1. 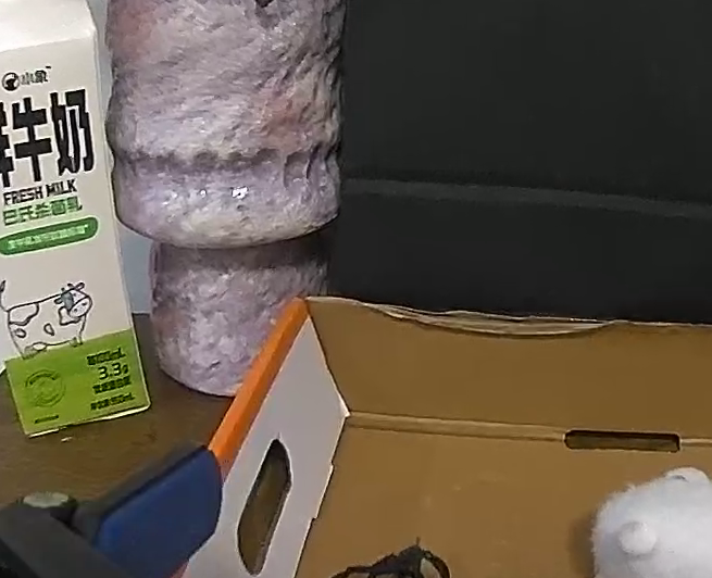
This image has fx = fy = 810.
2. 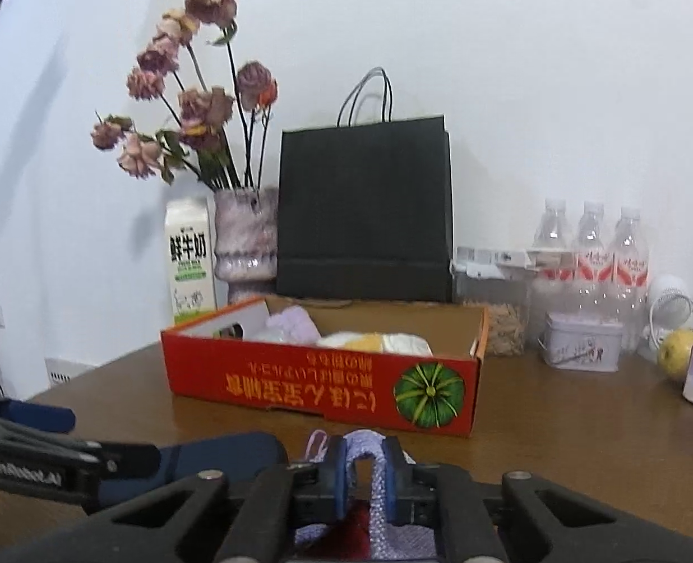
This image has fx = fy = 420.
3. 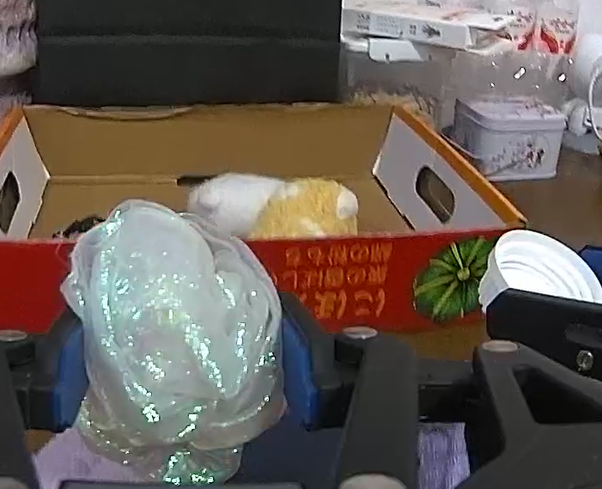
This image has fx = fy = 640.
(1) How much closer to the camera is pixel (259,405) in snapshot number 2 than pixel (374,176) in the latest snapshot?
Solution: 192 millimeters
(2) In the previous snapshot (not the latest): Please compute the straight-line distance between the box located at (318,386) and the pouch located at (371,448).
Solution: 244 millimeters
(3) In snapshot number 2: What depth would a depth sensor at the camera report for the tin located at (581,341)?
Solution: 469 millimeters
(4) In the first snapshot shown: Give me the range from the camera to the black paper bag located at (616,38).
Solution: 331 millimeters
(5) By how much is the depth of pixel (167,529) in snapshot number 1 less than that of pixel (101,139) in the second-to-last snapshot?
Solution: 508 millimeters
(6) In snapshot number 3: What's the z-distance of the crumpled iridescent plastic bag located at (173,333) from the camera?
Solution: 124 millimeters
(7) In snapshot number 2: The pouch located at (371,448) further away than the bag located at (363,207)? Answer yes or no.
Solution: no
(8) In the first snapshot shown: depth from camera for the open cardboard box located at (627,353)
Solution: 370 millimeters
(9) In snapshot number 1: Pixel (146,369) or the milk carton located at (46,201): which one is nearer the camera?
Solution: the milk carton located at (46,201)
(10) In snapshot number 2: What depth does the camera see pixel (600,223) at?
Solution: 554 millimeters
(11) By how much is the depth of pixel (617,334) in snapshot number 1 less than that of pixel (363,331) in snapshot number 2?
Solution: 212 millimeters
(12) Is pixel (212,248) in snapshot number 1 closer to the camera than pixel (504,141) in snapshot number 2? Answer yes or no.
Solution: yes
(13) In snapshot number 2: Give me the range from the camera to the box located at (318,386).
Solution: 359 millimeters
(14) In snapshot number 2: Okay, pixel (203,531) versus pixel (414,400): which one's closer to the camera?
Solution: pixel (203,531)
